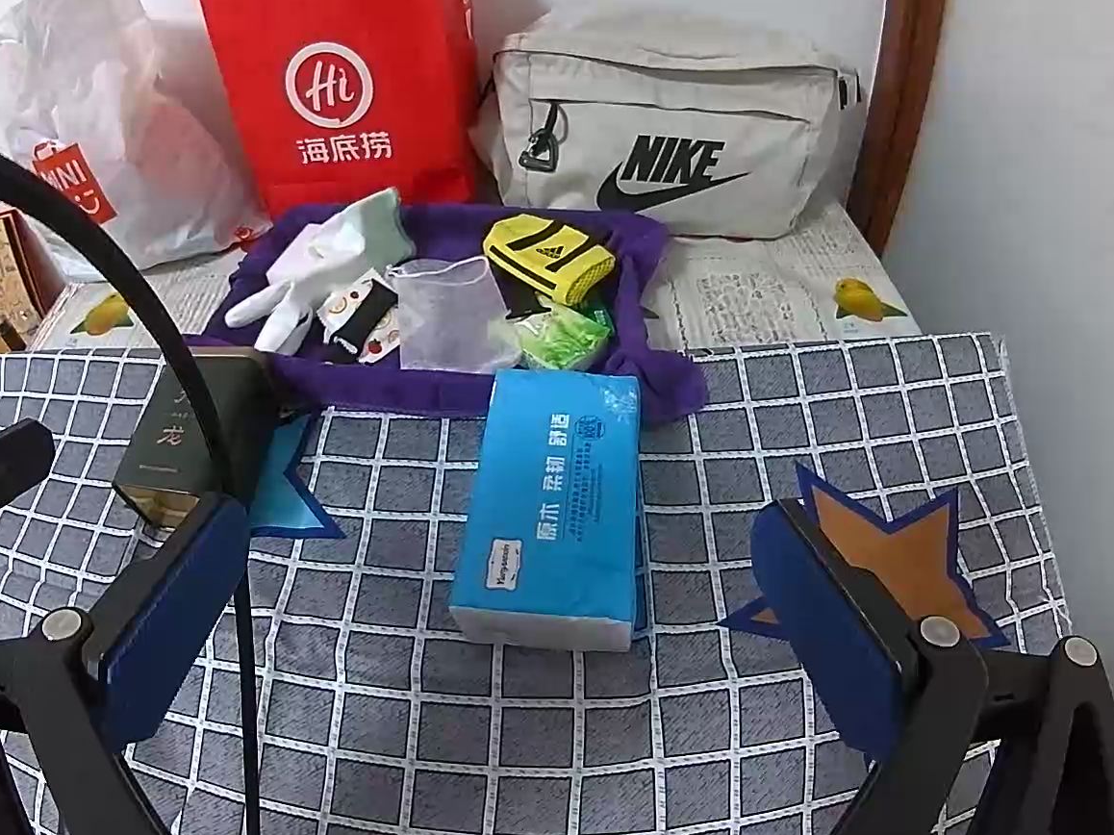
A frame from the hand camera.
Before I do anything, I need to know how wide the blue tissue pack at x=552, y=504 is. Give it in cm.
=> Close to 8.8 cm.
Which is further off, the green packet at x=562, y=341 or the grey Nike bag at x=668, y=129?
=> It's the grey Nike bag.
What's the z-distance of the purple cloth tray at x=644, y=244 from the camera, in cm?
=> Roughly 47.0 cm.
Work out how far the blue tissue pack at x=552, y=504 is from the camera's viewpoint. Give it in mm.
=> Depth: 287 mm.
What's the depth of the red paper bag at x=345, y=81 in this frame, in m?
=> 0.479 m.
